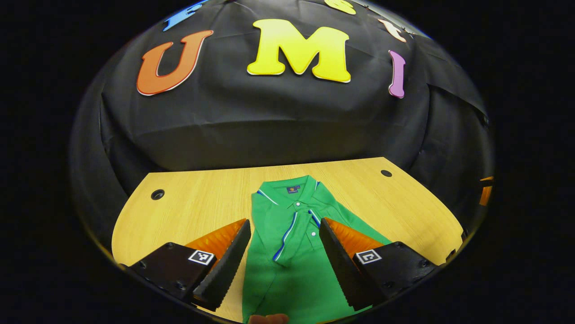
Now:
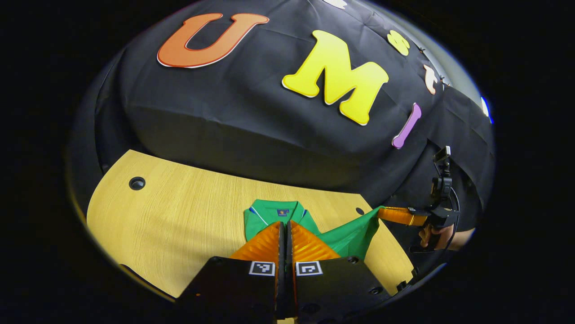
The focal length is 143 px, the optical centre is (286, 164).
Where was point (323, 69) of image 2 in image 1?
[279, 48]
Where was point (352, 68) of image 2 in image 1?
[306, 38]
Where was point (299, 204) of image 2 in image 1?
[310, 177]
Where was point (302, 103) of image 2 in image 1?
[275, 81]
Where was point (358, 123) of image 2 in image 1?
[341, 81]
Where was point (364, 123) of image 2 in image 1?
[347, 80]
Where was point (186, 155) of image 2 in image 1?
[195, 161]
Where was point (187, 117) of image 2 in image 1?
[183, 128]
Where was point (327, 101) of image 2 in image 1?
[297, 72]
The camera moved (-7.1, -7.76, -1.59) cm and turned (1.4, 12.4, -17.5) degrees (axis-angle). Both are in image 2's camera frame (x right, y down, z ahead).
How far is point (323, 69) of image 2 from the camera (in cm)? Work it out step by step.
In image 1: (279, 48)
Lens distortion: too large to triangulate
Estimated depth ≈ 31.4 cm
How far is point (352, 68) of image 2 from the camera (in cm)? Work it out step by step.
In image 1: (306, 38)
Lens distortion: too large to triangulate
Estimated depth ≈ 31.5 cm
